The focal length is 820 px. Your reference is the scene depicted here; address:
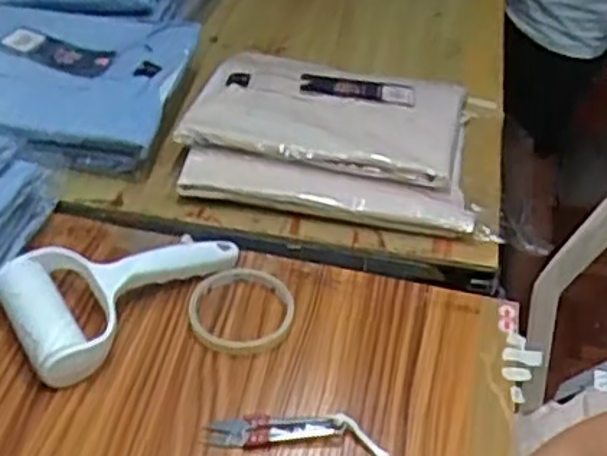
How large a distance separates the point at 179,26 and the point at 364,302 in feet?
1.300

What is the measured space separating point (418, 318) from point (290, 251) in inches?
5.31

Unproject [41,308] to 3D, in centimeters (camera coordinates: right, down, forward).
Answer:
(-19.9, 6.1, 62.4)

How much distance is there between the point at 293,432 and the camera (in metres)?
0.600

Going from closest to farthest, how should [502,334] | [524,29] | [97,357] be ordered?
[97,357] < [502,334] < [524,29]

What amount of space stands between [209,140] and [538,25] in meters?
0.811

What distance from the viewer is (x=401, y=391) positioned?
2.065ft

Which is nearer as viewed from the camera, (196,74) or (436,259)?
(436,259)

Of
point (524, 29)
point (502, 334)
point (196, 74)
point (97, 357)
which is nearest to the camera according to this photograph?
point (97, 357)

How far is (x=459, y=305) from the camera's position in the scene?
0.703 metres

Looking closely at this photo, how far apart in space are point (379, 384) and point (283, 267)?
14.4 cm

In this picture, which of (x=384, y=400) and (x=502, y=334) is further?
(x=502, y=334)

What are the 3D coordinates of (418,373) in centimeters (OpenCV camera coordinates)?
(9.1, 11.4, 64.1)

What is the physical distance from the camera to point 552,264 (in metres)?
0.998

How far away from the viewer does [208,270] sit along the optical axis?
70.1 cm

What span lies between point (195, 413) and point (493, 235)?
0.309 m

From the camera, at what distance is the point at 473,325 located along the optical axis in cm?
69.1

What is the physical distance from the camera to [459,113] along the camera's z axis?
88.9cm

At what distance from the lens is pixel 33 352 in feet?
1.999

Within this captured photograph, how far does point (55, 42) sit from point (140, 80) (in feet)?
0.395

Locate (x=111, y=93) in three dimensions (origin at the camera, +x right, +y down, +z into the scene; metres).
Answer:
(-0.188, -0.132, 0.809)

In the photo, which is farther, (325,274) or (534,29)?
(534,29)

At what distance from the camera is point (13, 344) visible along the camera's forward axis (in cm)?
64.2
